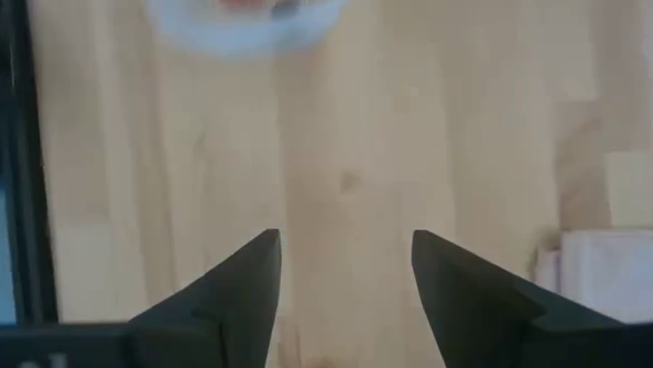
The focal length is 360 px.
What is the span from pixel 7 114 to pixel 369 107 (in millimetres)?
286

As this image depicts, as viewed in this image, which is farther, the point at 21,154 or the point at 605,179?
the point at 605,179

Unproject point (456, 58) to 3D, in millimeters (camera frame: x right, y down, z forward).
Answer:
(111, -106, 304)

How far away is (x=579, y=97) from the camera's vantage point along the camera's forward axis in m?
0.313

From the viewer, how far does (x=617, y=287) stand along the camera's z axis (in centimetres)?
30.8

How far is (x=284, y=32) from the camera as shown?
11.51 inches

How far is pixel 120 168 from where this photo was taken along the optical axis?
279mm

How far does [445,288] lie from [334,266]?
214 mm

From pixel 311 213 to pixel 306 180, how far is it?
2.7 cm

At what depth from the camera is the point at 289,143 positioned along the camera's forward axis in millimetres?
291

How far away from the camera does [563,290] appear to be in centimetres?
30.2

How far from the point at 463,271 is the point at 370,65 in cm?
25.1

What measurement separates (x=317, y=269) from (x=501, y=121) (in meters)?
0.201

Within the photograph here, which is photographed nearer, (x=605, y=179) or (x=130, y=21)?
(x=130, y=21)

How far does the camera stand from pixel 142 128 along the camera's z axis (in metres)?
0.281

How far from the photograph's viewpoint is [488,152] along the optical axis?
305 millimetres

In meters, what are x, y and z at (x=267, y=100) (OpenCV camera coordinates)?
(-0.049, -0.068, 0.290)

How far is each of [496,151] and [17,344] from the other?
327 millimetres

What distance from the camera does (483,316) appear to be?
6.9 cm

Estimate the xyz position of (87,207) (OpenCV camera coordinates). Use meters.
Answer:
(-0.190, 0.019, 0.277)
